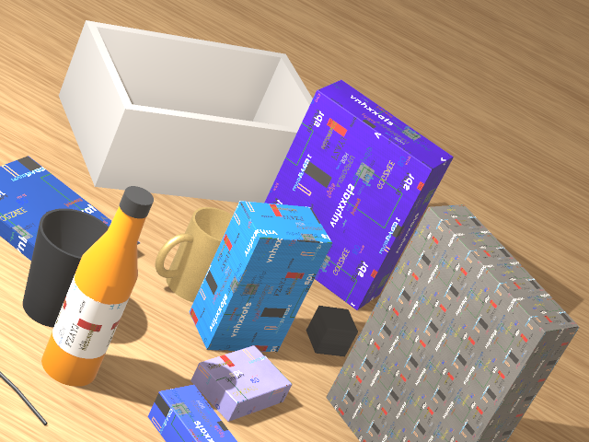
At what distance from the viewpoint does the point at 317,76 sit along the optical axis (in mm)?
2378

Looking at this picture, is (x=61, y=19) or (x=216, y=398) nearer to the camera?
(x=216, y=398)

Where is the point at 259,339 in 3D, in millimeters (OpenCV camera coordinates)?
(-40, 136, 1736)

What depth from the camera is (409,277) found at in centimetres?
161.4

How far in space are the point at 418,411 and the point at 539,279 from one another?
577 millimetres

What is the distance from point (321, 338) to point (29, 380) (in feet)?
1.236

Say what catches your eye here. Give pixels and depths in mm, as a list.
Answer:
- box [259,276]: 1668 mm

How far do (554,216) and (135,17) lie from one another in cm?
70.5

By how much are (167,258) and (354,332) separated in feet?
0.800

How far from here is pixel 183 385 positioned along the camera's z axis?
1649 mm

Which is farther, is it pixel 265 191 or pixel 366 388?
pixel 265 191

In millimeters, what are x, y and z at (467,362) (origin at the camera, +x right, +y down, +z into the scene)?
(178, 145, 1555)

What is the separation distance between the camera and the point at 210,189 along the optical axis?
77.12 inches

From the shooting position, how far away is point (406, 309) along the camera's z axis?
1.620 metres

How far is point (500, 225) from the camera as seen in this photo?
2220 millimetres

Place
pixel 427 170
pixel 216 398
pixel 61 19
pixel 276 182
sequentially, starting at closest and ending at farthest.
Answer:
pixel 216 398 → pixel 427 170 → pixel 276 182 → pixel 61 19

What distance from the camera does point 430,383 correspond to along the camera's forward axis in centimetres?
159.9

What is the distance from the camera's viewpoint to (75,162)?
1.918m
